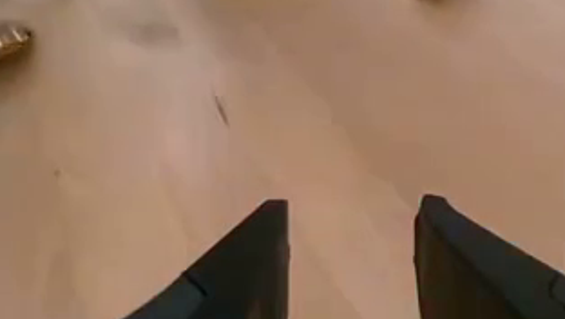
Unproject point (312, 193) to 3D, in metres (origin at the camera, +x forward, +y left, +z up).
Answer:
(0.272, -0.014, -0.015)

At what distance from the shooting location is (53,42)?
1.247ft

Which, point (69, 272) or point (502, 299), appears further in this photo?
point (69, 272)

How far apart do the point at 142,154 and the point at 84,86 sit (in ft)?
0.248

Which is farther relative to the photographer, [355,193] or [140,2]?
[140,2]

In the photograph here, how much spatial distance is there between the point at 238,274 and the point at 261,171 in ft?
0.687

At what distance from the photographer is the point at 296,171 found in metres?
0.282

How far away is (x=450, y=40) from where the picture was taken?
0.350 m

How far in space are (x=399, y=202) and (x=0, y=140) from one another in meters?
0.209

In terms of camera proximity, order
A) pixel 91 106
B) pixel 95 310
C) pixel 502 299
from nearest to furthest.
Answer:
pixel 502 299, pixel 95 310, pixel 91 106

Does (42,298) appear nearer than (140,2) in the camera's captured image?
Yes

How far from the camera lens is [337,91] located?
0.323 metres

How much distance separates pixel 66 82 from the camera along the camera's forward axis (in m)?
0.346

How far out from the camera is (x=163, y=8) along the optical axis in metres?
0.401

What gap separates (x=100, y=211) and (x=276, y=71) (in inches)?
5.06

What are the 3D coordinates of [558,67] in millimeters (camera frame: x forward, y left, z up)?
(324, -156, 52)

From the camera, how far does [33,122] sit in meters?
0.322

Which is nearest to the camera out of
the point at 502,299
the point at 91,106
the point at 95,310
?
the point at 502,299

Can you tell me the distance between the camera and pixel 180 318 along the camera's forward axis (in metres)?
0.064

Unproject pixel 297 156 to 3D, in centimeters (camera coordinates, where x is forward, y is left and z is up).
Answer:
(28.9, -0.8, 0.2)

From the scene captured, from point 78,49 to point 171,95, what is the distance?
3.30 inches

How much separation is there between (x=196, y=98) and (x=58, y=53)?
10.6cm

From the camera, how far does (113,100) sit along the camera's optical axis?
13.05 inches
